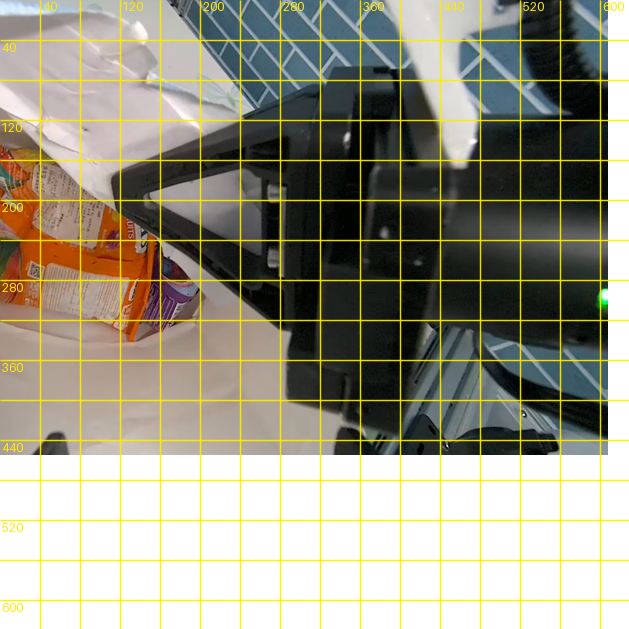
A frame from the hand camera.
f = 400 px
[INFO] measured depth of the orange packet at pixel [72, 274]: 263 mm
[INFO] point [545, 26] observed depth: 99 mm
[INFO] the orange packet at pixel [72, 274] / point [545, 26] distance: 284 mm
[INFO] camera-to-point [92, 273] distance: 268 mm
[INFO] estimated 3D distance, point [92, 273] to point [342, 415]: 232 mm
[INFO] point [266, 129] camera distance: 107 mm
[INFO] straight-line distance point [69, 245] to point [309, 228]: 227 mm
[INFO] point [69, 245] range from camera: 257 mm
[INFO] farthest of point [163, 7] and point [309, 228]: point [163, 7]
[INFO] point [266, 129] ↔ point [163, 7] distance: 685 mm
